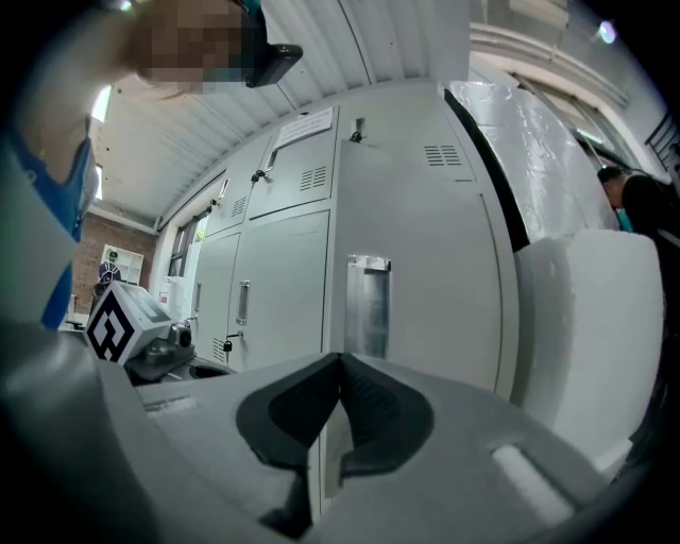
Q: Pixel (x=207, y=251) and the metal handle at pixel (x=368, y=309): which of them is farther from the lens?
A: pixel (x=207, y=251)
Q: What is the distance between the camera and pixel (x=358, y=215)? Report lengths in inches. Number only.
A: 5.8
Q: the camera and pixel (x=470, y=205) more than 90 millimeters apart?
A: Yes
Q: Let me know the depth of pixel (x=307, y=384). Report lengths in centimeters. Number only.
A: 7.1
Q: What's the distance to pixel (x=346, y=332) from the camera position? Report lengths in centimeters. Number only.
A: 12.4
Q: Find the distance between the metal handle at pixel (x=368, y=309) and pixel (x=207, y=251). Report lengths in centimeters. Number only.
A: 64.5
